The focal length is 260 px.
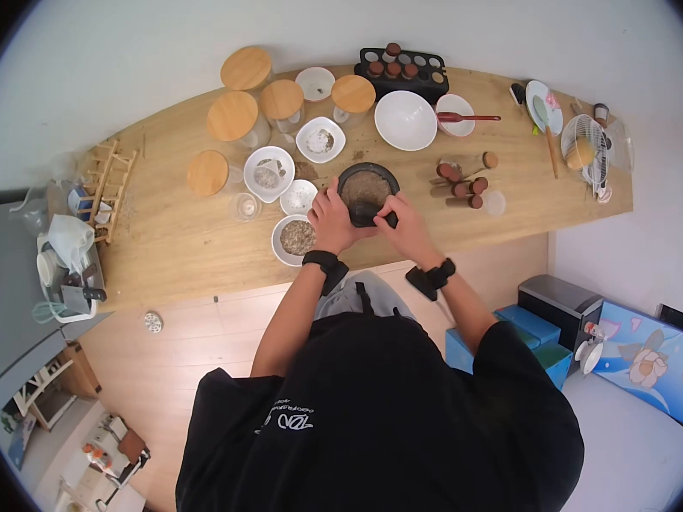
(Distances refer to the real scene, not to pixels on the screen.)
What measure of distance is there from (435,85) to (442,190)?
0.885ft

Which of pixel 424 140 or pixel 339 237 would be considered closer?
pixel 339 237

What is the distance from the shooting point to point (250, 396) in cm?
27.4

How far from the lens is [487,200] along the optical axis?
0.59 m

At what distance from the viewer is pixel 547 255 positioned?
1.65 meters

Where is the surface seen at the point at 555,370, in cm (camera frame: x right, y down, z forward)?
(109.3, 59.5, 91.8)

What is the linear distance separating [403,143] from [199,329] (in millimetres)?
1514

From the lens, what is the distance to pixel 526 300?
60.15 inches

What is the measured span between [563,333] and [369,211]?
1.58 m

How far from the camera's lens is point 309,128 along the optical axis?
0.56m

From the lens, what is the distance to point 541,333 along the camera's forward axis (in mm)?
1208

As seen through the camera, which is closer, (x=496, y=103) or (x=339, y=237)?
(x=339, y=237)

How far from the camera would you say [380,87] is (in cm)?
49.3

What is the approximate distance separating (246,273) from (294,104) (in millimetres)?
396

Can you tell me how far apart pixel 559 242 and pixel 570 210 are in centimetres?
118.3

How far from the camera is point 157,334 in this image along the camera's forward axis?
139.0 centimetres

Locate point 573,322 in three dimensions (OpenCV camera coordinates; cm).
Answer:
(136.7, 39.8, 106.2)

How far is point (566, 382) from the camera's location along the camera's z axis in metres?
0.98

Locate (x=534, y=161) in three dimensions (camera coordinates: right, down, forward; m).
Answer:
(0.616, -0.305, 0.637)

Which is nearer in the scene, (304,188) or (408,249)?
(408,249)

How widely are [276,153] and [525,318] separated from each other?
178.3cm
